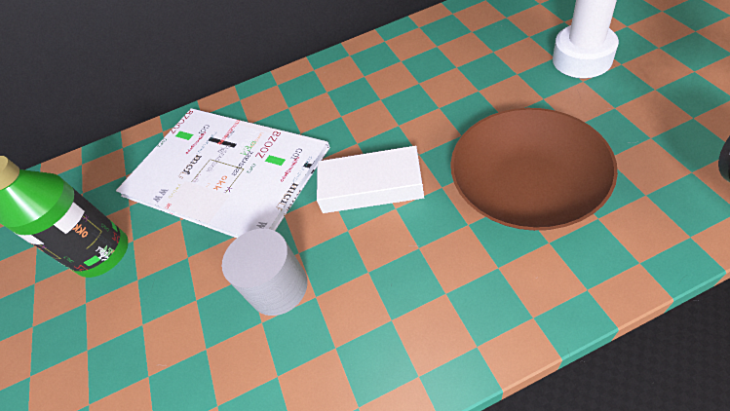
Relative to the camera, the book at (225,172) sits at a depth of 55.1 centimeters.
Between the bowl at (534,168) and the surface at (270,158), the lens is nearest to the bowl at (534,168).
The estimated depth of the box at (368,179) from the camera is 48.5 centimeters.
The distance from the cylinder at (265,272) to the bowl at (534,168) is 29.5 centimeters.
Along the camera's viewing axis, the cylinder at (265,272) is 39.8 centimeters out.
Depth-wise, the surface at (480,179) exceeds the surface at (516,357) by 10.6 centimeters.
